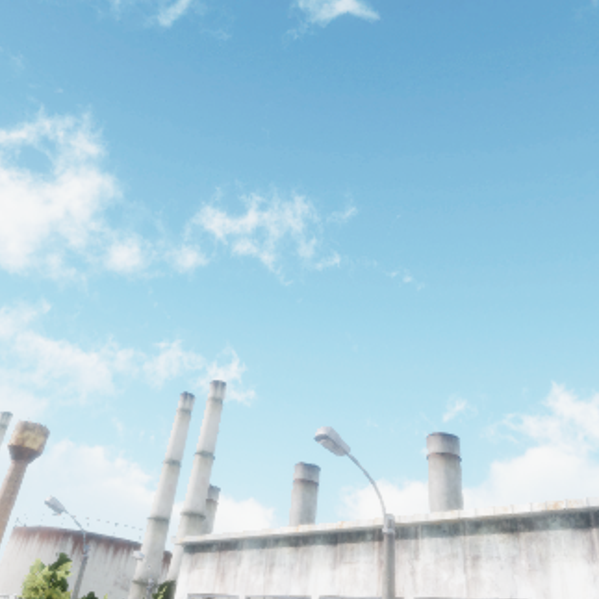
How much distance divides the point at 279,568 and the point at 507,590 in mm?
9505

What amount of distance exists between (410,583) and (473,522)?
280 cm

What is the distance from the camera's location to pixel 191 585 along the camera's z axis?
28060 mm

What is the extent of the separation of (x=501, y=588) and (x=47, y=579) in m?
32.5

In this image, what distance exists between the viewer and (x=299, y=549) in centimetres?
2395

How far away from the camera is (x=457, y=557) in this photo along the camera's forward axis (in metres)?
19.0

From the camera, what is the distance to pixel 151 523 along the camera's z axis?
72.6 metres

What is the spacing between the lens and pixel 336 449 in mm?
14999

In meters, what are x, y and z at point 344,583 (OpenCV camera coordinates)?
(1.34, 8.96, 21.83)

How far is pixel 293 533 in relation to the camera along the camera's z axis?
24.0 metres

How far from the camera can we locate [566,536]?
1691 centimetres

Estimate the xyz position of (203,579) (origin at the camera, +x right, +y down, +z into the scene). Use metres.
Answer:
(-4.24, 11.34, 27.62)

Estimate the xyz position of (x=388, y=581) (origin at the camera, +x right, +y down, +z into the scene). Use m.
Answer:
(1.91, 6.05, 14.90)

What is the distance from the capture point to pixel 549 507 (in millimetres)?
17020

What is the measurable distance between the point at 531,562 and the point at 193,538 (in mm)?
15926

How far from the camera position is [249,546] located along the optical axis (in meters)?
26.2

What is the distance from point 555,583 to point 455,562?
9.87 feet
